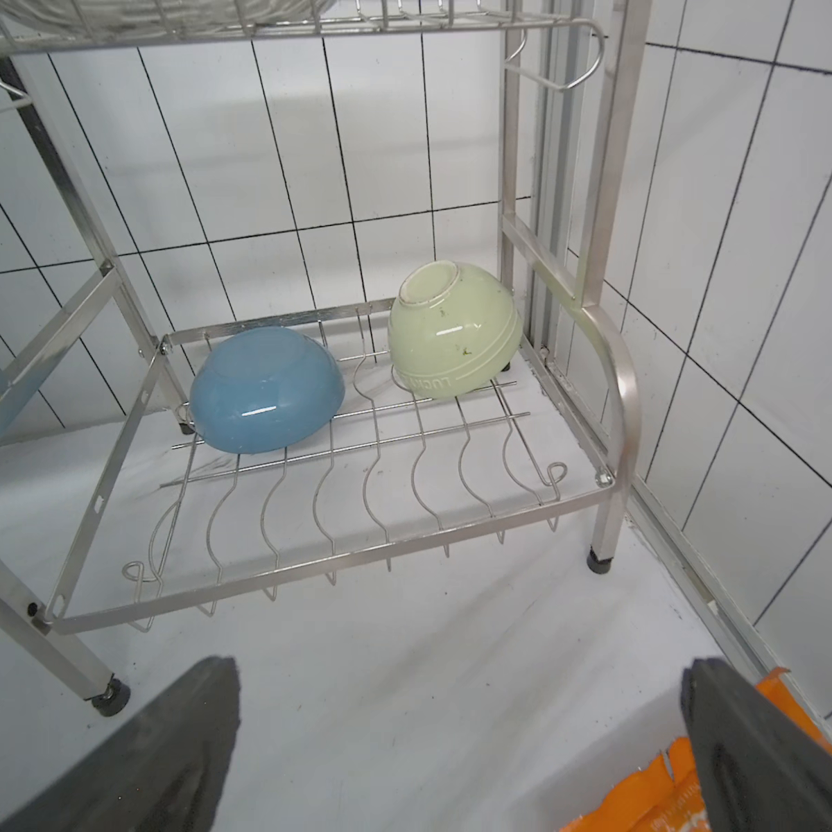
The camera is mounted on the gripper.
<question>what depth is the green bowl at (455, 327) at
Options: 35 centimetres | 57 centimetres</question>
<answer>35 centimetres</answer>
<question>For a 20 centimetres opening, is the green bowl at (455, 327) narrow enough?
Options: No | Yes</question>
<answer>Yes</answer>
